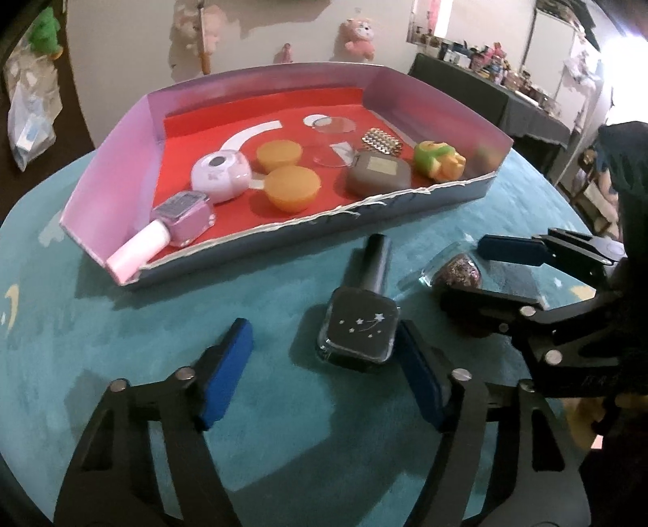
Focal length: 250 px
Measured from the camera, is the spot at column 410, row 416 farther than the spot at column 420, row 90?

No

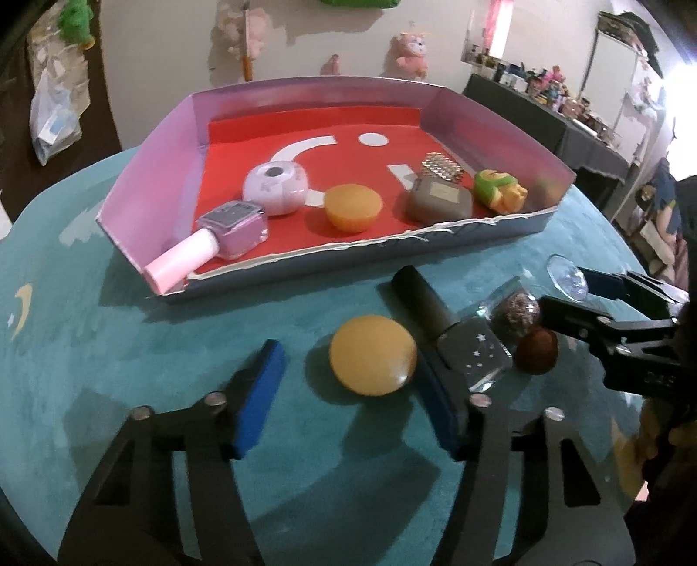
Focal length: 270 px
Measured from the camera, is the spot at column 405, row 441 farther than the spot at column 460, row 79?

No

